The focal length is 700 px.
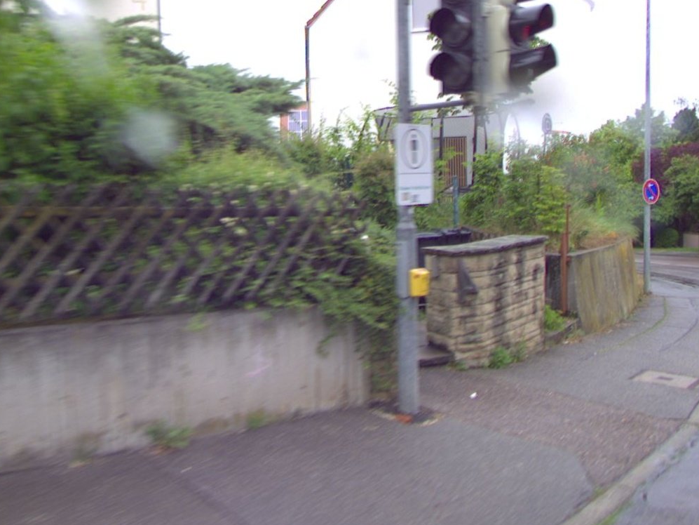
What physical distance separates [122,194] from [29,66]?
149 cm

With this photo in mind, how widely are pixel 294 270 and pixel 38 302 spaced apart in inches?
75.4

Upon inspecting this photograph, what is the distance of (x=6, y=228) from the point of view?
3515 millimetres

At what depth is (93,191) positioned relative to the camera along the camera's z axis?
177 inches

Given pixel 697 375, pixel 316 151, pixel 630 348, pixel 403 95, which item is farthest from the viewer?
pixel 316 151

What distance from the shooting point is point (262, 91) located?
30.0 feet

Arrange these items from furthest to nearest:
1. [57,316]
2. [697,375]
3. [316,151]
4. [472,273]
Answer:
1. [316,151]
2. [697,375]
3. [472,273]
4. [57,316]

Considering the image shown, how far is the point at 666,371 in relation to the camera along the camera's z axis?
26.1 ft

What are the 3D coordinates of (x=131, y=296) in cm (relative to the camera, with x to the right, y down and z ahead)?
(-134, 21, 414)

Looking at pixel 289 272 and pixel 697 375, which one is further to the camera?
pixel 697 375

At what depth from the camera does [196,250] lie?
463 cm

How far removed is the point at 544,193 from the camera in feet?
39.6

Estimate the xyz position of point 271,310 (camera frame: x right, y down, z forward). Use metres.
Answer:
(-0.56, 0.32, 4.89)

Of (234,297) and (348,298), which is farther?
(348,298)

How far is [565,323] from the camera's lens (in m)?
9.92

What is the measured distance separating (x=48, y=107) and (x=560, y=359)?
20.3 feet

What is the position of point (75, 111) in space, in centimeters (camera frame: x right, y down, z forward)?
(-185, -98, 446)

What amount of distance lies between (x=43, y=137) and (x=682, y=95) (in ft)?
283

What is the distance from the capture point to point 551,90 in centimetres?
2372

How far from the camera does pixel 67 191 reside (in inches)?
151

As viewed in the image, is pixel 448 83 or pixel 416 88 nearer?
pixel 448 83

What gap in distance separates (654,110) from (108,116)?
219 ft

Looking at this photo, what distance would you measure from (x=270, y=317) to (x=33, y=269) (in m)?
1.62
